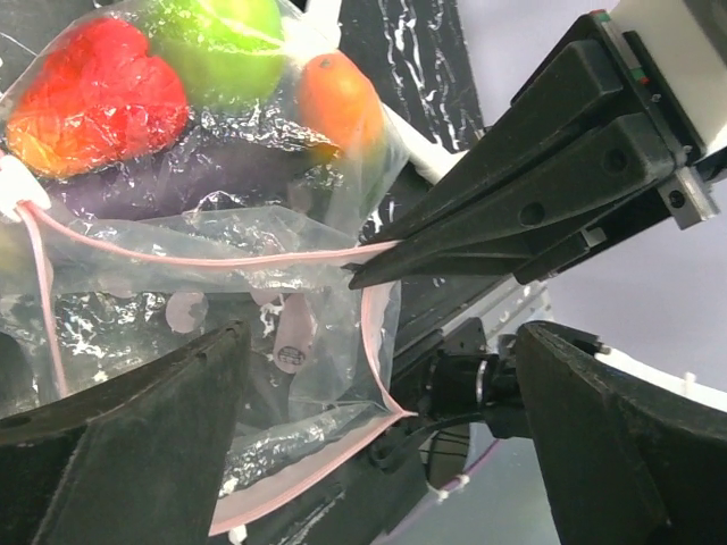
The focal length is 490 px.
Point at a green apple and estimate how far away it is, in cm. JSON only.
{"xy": [215, 36], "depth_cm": 23.7}
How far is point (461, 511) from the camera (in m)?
0.497
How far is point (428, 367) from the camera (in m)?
0.456
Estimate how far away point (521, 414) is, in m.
0.373
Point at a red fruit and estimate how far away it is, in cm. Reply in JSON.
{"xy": [101, 108], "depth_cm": 20.7}
